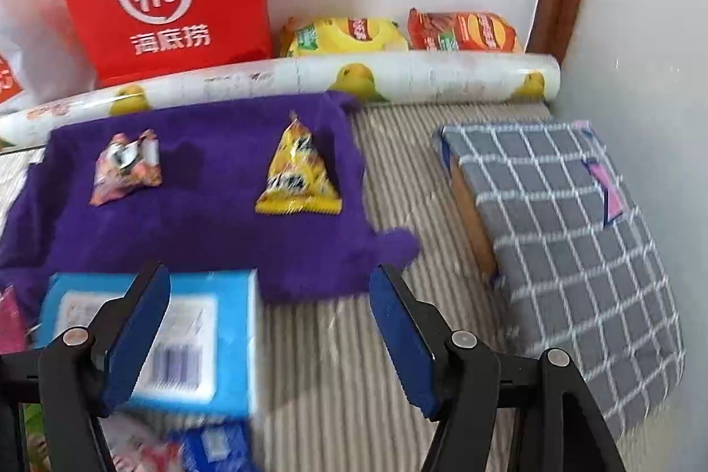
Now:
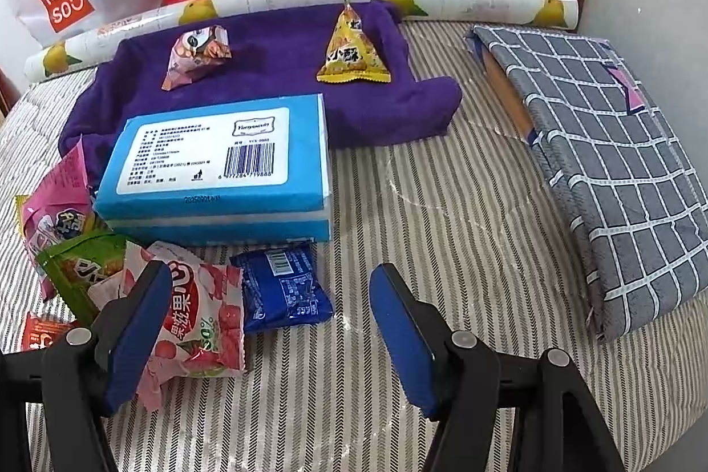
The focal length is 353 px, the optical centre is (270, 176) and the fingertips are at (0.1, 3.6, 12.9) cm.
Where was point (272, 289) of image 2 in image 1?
[210, 471]
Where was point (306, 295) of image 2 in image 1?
out of view
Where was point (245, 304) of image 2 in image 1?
out of view
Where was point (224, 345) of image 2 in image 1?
out of view
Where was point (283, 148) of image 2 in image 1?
[211, 357]
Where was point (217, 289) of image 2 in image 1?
out of view
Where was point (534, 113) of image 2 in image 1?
[501, 262]
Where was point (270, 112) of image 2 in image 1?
[198, 299]
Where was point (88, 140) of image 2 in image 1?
[19, 282]
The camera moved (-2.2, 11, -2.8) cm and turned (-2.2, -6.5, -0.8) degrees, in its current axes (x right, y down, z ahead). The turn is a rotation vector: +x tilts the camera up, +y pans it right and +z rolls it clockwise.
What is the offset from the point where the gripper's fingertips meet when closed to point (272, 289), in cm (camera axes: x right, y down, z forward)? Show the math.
Same point in image 1: (210, 471)
Lens distortion: too large to triangulate
Depth: about 19.3 cm
Right of the camera: about 0.2 cm
Down from the camera: about 6.4 cm
Offset = (right, down, depth) - fingertips = (0.2, 6.4, 19.3) - (0.1, 3.6, 12.9) = (0.1, 2.8, 6.4) cm
Between the fingers? no
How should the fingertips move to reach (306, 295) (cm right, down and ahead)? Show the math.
Same point in image 1: out of view, so can't triangulate
Depth: about 19.2 cm
Right of the camera: about 2.0 cm
Down from the camera: about 6.8 cm
Offset = (right, down, depth) - fingertips = (2.0, 6.8, 19.2) - (0.1, 3.6, 12.9) = (1.9, 3.2, 6.3) cm
Between the fingers? no
